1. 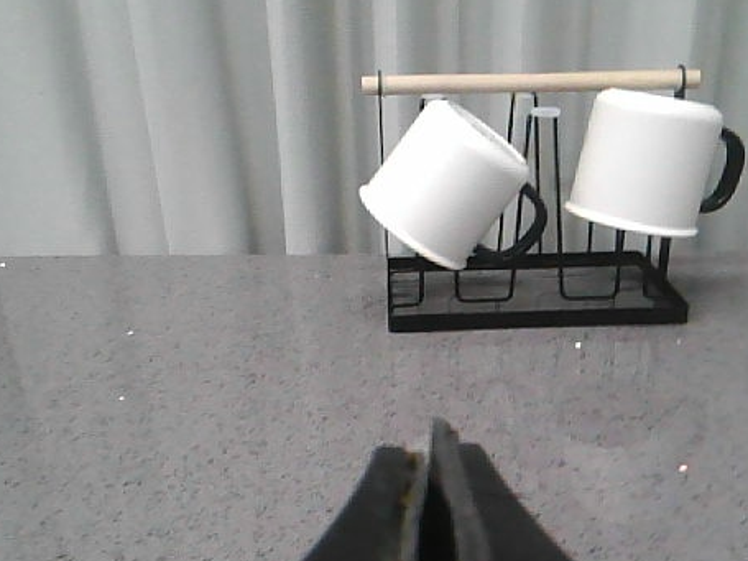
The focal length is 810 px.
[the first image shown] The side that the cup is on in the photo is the right.
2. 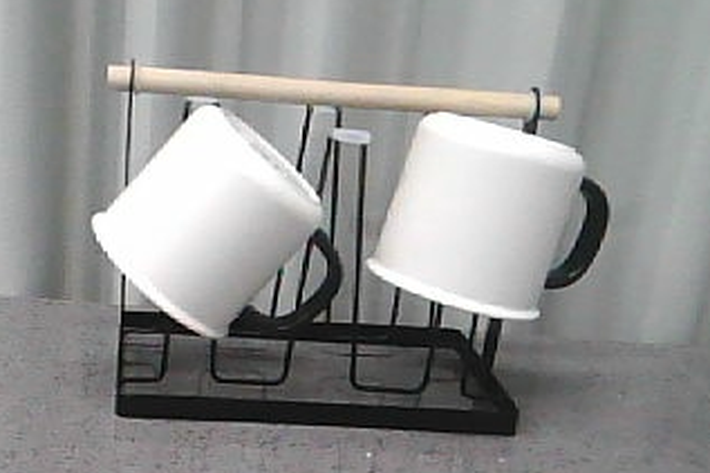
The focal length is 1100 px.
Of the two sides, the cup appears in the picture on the right.
